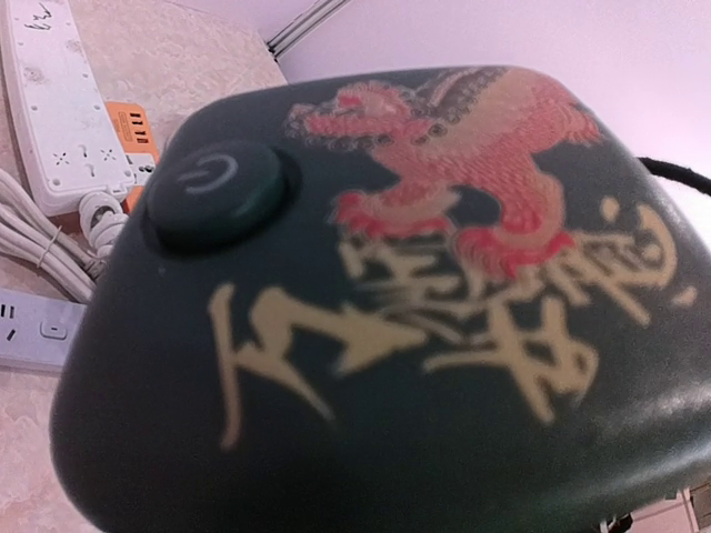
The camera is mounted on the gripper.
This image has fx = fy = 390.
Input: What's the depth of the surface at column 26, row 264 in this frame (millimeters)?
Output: 210 millimeters
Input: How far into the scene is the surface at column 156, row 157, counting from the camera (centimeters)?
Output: 32.0 centimeters
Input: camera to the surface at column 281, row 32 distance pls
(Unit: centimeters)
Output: 73.2 centimeters
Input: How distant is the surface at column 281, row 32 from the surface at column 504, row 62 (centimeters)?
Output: 46.7 centimeters
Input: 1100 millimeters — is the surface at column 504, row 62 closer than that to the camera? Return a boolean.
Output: true
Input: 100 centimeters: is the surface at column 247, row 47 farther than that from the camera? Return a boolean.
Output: false
